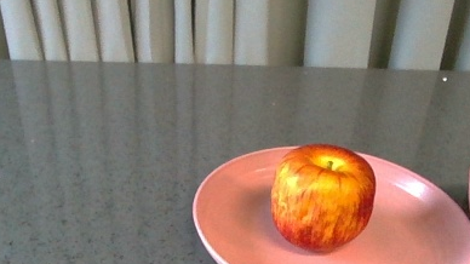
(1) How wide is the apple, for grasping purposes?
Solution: About 67 millimetres
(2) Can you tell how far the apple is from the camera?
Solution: About 304 millimetres
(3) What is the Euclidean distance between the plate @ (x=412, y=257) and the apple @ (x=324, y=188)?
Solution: About 91 millimetres
